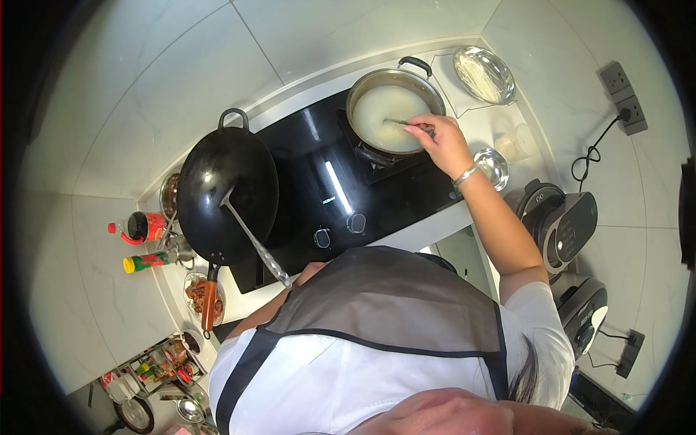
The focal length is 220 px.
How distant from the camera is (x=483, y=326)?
0.678 ft

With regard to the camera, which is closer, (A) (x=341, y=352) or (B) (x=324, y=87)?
(A) (x=341, y=352)

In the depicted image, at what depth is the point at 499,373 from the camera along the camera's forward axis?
151 millimetres

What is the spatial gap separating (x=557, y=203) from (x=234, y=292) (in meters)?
0.99

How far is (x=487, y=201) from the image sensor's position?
319 millimetres

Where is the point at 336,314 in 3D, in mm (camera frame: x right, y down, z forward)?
(-24, 112, 233)

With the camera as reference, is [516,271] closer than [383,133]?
Yes

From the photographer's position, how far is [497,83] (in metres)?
0.53

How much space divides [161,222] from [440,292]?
0.86m

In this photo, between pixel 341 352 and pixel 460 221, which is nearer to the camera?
pixel 341 352

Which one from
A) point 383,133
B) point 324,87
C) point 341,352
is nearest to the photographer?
point 341,352

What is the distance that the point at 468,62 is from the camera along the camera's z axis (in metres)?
0.53

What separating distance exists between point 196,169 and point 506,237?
0.73 meters

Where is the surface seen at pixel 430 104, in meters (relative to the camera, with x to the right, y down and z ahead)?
(0.175, -0.263, 0.463)

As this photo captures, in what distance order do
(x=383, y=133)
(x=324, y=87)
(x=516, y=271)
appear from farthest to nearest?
1. (x=324, y=87)
2. (x=383, y=133)
3. (x=516, y=271)

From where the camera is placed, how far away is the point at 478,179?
32.4 cm

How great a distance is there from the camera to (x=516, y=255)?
0.30m

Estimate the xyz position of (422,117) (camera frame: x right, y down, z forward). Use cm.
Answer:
(11.1, -16.6, 34.5)

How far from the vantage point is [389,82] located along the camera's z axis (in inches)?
18.45

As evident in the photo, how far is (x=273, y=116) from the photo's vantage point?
1.965ft

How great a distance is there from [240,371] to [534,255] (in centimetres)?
45.6

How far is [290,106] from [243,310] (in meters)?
0.65

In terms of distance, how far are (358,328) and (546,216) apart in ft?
1.73
